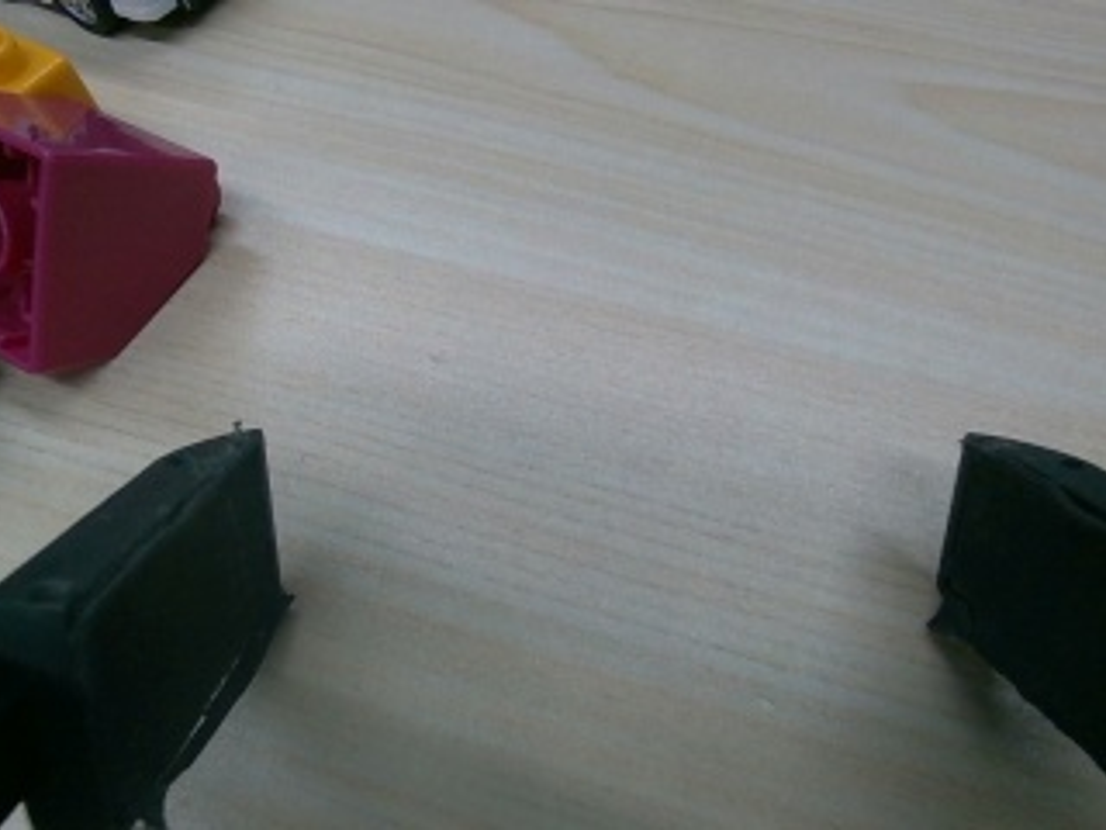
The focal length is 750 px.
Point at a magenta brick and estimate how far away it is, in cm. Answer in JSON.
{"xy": [29, 236], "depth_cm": 10.5}
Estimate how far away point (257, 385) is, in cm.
11.5
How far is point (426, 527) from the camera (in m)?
0.104
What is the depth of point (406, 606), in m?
0.098
